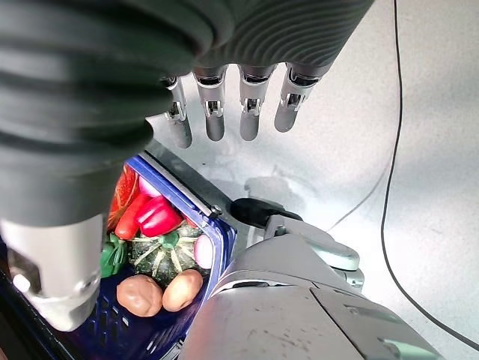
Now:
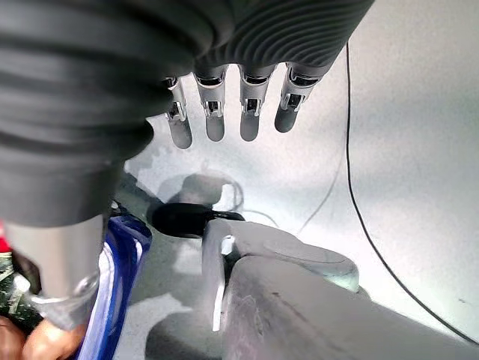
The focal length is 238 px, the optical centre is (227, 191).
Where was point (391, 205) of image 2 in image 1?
[454, 201]
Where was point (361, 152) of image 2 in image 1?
[418, 151]
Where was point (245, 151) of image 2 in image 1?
[300, 158]
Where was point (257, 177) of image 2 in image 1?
[313, 180]
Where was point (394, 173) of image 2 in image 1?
[457, 169]
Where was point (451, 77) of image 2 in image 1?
out of view
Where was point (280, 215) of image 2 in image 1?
[336, 213]
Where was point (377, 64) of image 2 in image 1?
[432, 63]
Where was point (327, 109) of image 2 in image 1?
[380, 113]
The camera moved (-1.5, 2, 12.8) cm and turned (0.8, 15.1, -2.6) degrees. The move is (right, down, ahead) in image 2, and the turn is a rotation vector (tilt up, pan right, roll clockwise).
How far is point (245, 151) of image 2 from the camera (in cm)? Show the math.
Same point in image 1: (300, 158)
Lens distortion: small
Corrected for the turn = (300, 158) rotated by (-0.8, -15.1, 2.6) degrees = (236, 165)
Shift in y = 165 − 151 = 14 px
Pixels from centre = 165 − 191 = -26 px
Depth = (focal length × move down − pixels from centre × move ahead) ÷ shift = (238 × 2 − (-26) × 12.8) ÷ 14 = (476 − (-332.8)) ÷ 14 = 808.8 ÷ 14 = 57.8 cm
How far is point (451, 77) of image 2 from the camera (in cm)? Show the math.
Same point in image 1: out of view, so can't triangulate
Estimated depth ≈ 61.8 cm
